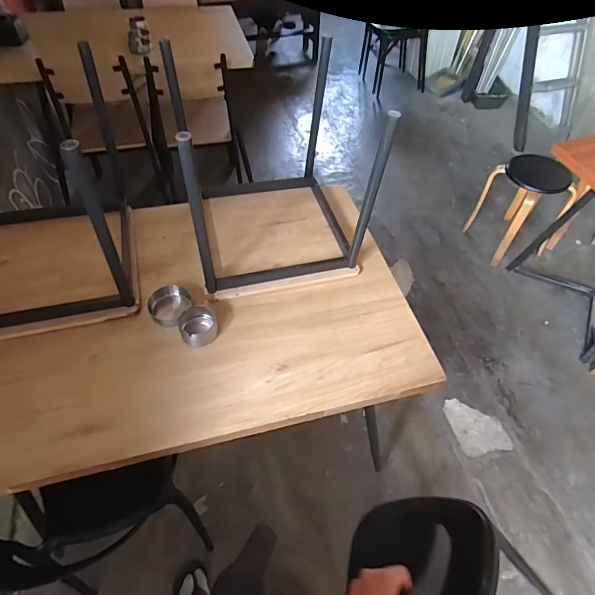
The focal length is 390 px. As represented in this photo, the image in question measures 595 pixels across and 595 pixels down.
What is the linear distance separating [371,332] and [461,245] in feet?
5.201

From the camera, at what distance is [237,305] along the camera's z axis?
0.948m

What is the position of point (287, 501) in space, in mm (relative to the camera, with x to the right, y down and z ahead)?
(-36, 733, 1402)

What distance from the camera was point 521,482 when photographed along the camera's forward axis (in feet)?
4.702

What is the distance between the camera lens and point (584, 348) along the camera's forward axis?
1.743 metres

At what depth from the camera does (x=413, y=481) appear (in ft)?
4.735

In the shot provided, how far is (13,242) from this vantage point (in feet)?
3.283

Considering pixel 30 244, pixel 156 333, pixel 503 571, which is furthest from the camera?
pixel 503 571

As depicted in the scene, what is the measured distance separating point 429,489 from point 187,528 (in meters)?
0.855

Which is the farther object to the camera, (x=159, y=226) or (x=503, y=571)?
(x=503, y=571)

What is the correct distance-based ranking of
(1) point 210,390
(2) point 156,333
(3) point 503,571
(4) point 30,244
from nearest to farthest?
1. (1) point 210,390
2. (2) point 156,333
3. (4) point 30,244
4. (3) point 503,571

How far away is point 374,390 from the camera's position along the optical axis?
835 millimetres

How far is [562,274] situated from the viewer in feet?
6.800

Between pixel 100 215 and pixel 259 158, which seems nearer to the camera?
pixel 100 215

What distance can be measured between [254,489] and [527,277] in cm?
166.8

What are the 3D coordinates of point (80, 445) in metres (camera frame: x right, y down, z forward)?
(-0.405, 0.277, 0.731)

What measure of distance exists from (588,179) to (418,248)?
2.890 feet

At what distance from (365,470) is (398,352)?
2.582 ft

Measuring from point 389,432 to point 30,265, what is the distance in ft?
4.331

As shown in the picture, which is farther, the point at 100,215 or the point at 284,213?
the point at 284,213

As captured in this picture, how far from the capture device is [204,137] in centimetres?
209.9

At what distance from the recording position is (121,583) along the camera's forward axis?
1.214 m

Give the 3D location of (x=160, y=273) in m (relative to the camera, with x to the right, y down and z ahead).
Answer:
(-0.351, -0.061, 1.004)
